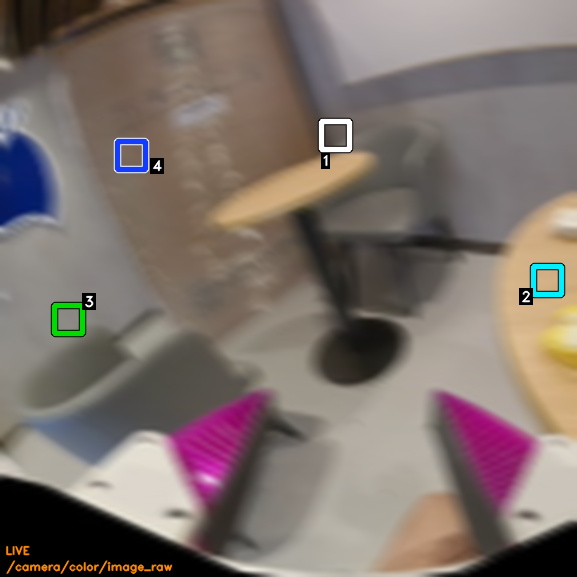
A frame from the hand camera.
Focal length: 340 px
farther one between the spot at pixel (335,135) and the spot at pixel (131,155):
The spot at pixel (335,135)
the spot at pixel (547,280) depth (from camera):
1 foot
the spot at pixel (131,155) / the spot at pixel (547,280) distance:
5 feet
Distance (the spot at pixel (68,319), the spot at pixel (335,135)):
8 feet
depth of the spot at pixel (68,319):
8 feet
